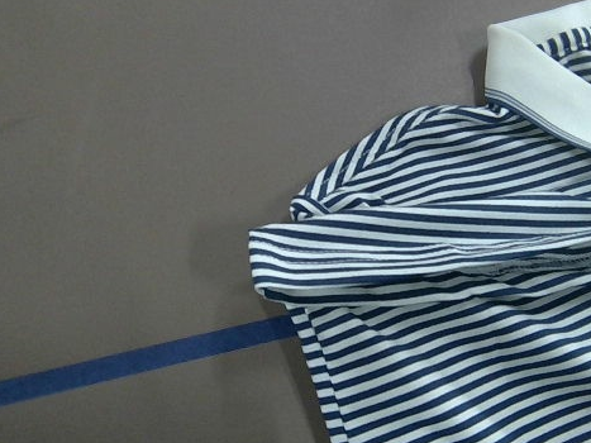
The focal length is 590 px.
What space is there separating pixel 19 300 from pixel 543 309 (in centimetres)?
22.2

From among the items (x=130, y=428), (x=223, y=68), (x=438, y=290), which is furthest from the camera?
(x=223, y=68)

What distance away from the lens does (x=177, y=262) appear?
9.82 inches

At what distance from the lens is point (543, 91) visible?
28.7 cm

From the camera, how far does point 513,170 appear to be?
0.277 m

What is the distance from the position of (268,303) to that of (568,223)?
0.141 meters

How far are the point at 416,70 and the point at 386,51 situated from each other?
1.8cm

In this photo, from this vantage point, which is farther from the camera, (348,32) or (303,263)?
(348,32)

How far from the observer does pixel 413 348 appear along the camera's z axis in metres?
0.247

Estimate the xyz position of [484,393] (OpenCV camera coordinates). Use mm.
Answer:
(81, 74, 247)

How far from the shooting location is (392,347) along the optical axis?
24.6 centimetres

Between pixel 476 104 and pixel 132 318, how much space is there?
188 mm

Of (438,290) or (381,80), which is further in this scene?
(381,80)

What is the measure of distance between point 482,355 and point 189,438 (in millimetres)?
128

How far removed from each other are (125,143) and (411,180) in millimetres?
129

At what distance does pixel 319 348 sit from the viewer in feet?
0.802

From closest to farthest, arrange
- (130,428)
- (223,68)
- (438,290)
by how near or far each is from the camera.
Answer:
(130,428), (438,290), (223,68)

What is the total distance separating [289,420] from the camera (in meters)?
0.234

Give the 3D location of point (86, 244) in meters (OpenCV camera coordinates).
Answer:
(-0.087, 0.010, 0.249)

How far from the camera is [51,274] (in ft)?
0.801

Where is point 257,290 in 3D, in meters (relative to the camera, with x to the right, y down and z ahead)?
(-0.016, 0.029, 0.243)

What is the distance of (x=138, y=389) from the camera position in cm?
23.2
